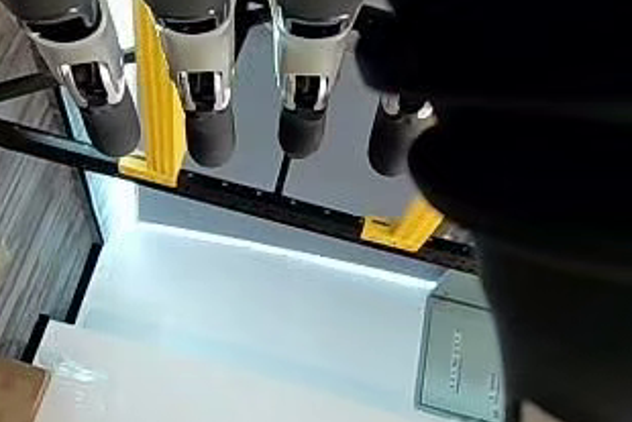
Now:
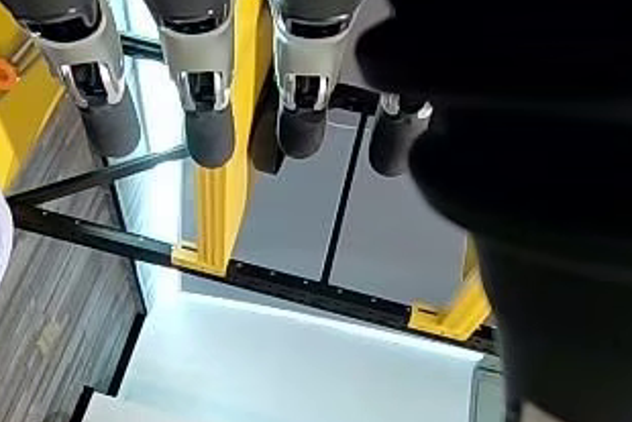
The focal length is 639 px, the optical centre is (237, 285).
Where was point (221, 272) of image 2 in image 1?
[171, 182]
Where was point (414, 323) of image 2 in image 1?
[367, 234]
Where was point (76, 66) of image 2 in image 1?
on the gripper
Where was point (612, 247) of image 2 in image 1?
on the gripper
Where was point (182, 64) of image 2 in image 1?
on the gripper
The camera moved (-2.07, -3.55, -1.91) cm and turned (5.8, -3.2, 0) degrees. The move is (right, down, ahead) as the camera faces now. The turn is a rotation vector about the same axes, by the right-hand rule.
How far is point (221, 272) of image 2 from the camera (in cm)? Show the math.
In image 1: (171, 182)
Lens distortion: small
Corrected for the turn = (171, 182) rotated by (-5.8, 3.2, 0) degrees = (207, 248)
Disparity in y = 248 - 272 = -24 px
Pixels from centre = 248 - 285 = -37 px
Depth = (focal length * move down - pixels from centre * move ahead) / disparity = (639 * (-3.55) - (-37) * (-1.91)) / (-24) = (-2268.45 - 70.67) / (-24) = -2339.12 / (-24) = 97.5 cm
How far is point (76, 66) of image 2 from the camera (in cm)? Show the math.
In image 1: it moves with the camera, so can't triangulate
Depth ≈ 14.0 cm
